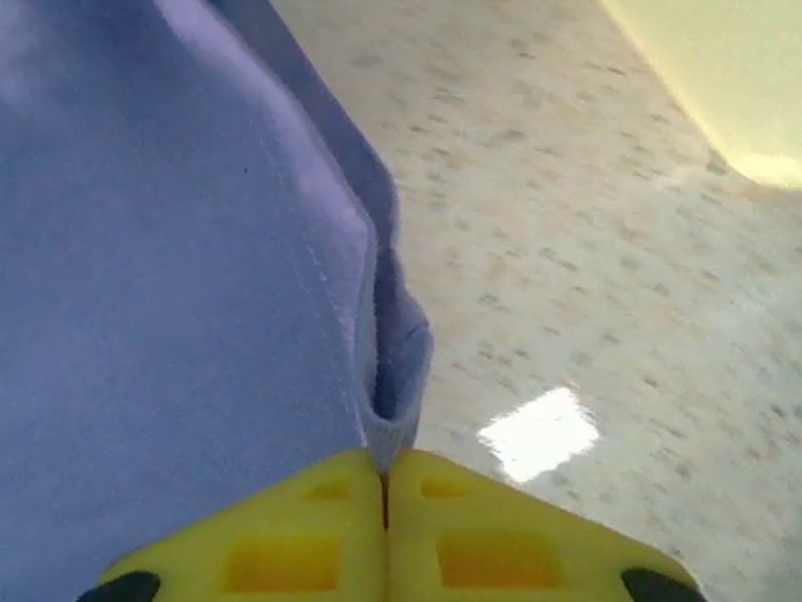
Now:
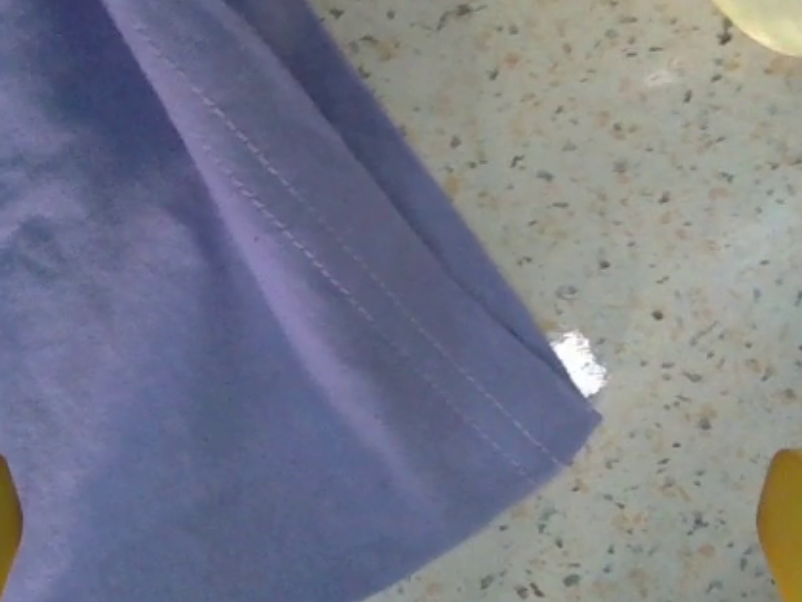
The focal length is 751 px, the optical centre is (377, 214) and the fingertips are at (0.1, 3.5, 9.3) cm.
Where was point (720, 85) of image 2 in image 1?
[708, 204]
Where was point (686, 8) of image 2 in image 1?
[685, 143]
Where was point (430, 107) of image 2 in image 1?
[484, 207]
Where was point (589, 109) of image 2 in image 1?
[606, 216]
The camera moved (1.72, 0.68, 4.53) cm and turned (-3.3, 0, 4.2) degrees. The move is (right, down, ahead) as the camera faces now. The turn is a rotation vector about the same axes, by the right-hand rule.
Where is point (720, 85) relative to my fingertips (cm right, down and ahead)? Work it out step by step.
In image 1: (708, 204)
Lens distortion: small
Without the rotation = (708, 204) rotated by (3.3, 0, -4.2) degrees = (706, 136)
Disparity in y = 136 - 85 = 51 px
Pixels from centre = 136 - 214 = -78 px
Depth = (focal length × move down - pixels from centre × move ahead) / disparity = (751 × 0.68 - (-78) × 4.53) / 51 = (510.68 - (-353.34)) / 51 = 864.02 / 51 = 16.9 cm
Right of the camera = (x - centre x) × depth / focal length = (720 - 377) × 16.9 / 751 = 7.7 cm
Down from the camera = (y - centre y) × depth / focal length = (85 - 214) × 16.9 / 751 = -2.9 cm
From the fingertips = (right, down, depth) - fingertips = (7.7, -2.9, 16.9) - (0.1, 3.5, 9.3) = (7.6, -6.4, 7.6) cm
Between the fingers? no
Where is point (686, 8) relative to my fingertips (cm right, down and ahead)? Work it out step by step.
In image 1: (685, 143)
Lens distortion: small
Without the rotation = (685, 143) rotated by (3.3, 0, -4.2) degrees = (680, 76)
Disparity in y = 76 - 8 = 68 px
Pixels from centre = 76 - 214 = -138 px
Depth = (focal length × move down - pixels from centre × move ahead) / disparity = (751 × 0.68 - (-138) × 4.53) / 68 = (510.68 - (-625.14)) / 68 = 1135.82 / 68 = 16.7 cm
Right of the camera = (x - centre x) × depth / focal length = (686 - 377) × 16.7 / 751 = 6.9 cm
Down from the camera = (y - centre y) × depth / focal length = (8 - 214) × 16.7 / 751 = -4.6 cm
From the fingertips = (right, down, depth) - fingertips = (6.9, -4.6, 16.7) - (0.1, 3.5, 9.3) = (6.8, -8.1, 7.4) cm
Between the fingers? no
